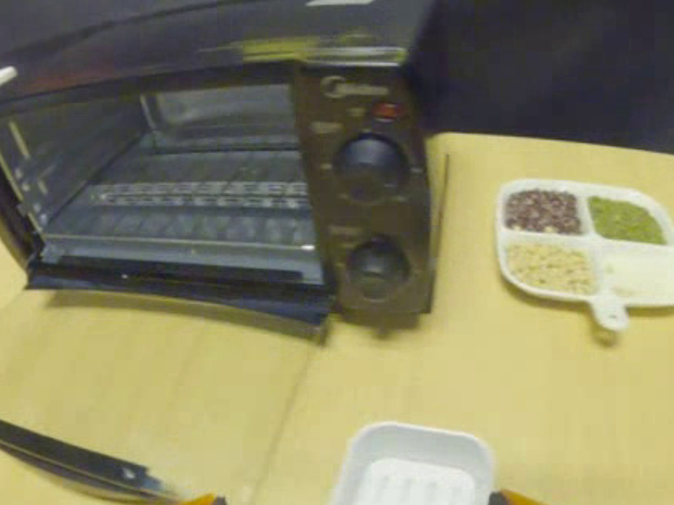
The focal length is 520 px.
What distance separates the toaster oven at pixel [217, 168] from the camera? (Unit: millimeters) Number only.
483
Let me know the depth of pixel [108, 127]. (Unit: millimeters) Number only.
474
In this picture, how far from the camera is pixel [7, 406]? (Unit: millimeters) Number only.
310
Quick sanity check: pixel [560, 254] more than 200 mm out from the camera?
yes
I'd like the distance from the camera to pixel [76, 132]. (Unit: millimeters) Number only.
426
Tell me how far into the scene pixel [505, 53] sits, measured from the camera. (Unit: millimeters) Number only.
578
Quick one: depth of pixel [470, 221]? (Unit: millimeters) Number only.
436
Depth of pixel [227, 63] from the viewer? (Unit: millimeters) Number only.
242
